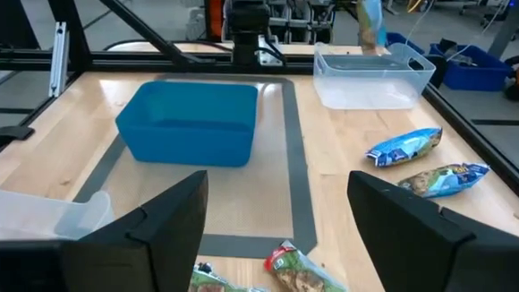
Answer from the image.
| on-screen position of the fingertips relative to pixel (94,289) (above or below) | Above. |
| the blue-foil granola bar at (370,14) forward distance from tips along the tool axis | 32.5 centimetres. |
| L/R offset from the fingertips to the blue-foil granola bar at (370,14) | Right by 15.0 centimetres. |
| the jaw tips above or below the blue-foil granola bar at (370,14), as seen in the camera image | Below. |
